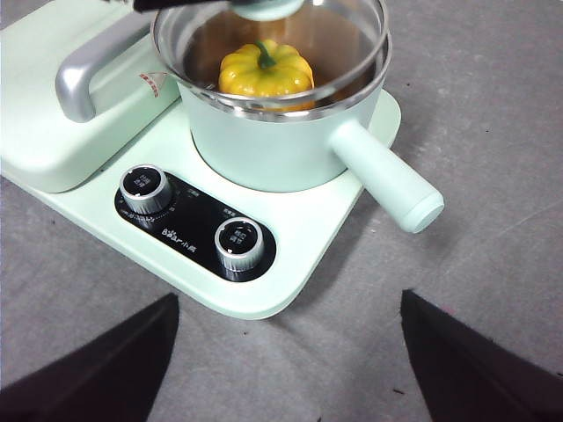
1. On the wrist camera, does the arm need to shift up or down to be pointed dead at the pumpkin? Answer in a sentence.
The answer is up.
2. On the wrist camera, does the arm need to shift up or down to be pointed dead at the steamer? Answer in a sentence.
The answer is up.
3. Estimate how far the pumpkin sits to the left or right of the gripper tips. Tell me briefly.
Probably 19mm left.
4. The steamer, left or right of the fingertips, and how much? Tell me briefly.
Should be 4mm left.
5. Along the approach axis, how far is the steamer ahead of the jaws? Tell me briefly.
158mm in the pointing direction.
